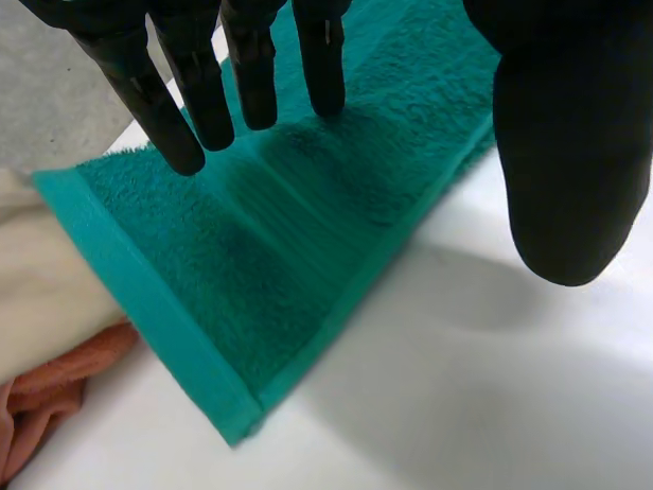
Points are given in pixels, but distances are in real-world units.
Prompt: how far between point (25, 223) and point (82, 283)
Response: 0.049 m.

Prompt: What's the camera depth reading for point (3, 373)?
Response: 0.161 m.

Prompt: How far is point (87, 348) located from point (42, 466)?
Response: 0.068 m.

